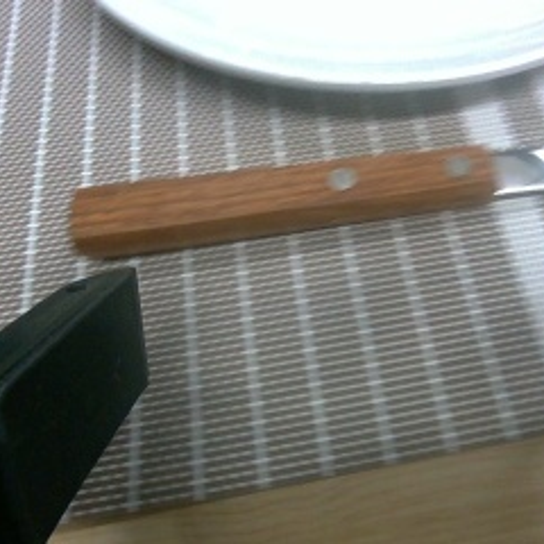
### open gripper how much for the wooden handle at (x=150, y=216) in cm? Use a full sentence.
The wooden handle at (x=150, y=216) is approximately 1.5cm in width.

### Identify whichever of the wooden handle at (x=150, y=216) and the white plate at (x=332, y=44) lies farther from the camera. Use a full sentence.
Between the wooden handle at (x=150, y=216) and the white plate at (x=332, y=44), the more distant from the lens is the white plate.

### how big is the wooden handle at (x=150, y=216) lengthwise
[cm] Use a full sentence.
From one end to the other, the wooden handle at (x=150, y=216) is roughly 9.7cm.

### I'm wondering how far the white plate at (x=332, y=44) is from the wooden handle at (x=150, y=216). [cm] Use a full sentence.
The distance from the wooden handle at (x=150, y=216) to the white plate at (x=332, y=44) is 6.8cm.

